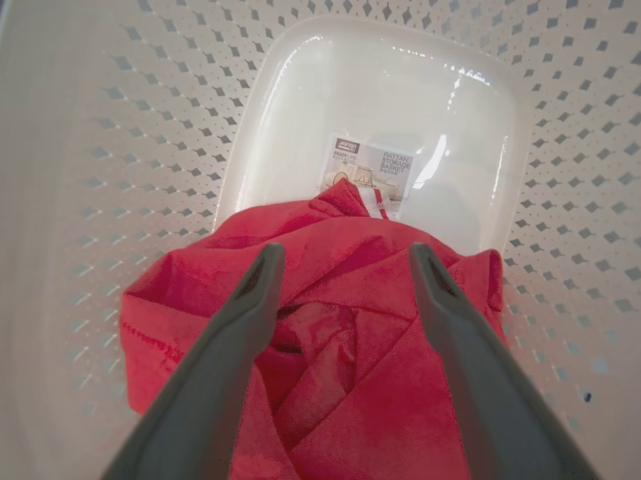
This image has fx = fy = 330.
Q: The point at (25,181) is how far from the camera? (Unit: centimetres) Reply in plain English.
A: In this image, the depth of the point at (25,181) is roughly 13 centimetres.
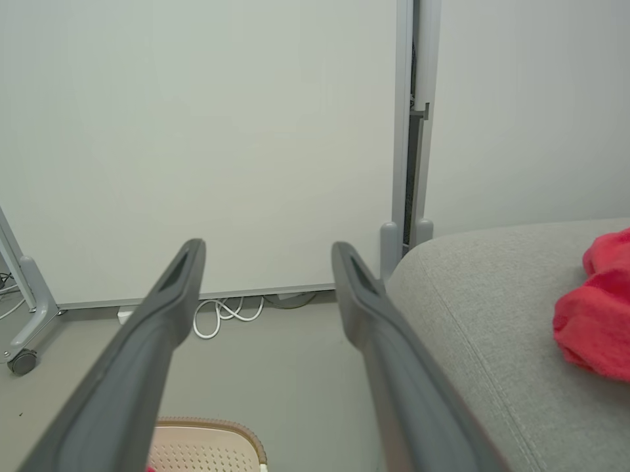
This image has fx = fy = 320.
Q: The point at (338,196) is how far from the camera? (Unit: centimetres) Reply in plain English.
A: In this image, the depth of the point at (338,196) is roughly 76 centimetres.
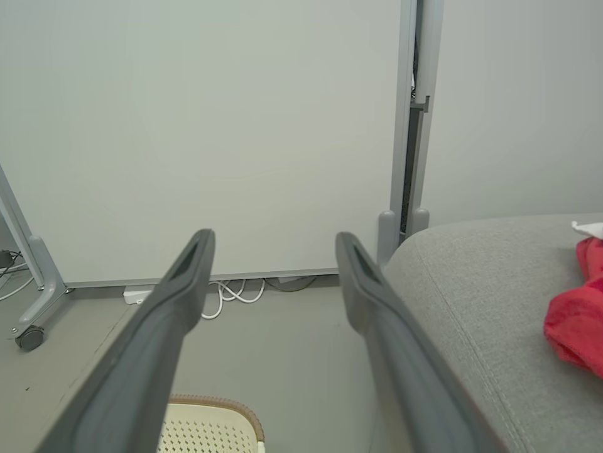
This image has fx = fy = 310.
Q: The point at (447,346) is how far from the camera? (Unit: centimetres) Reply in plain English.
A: In this image, the depth of the point at (447,346) is roughly 32 centimetres.
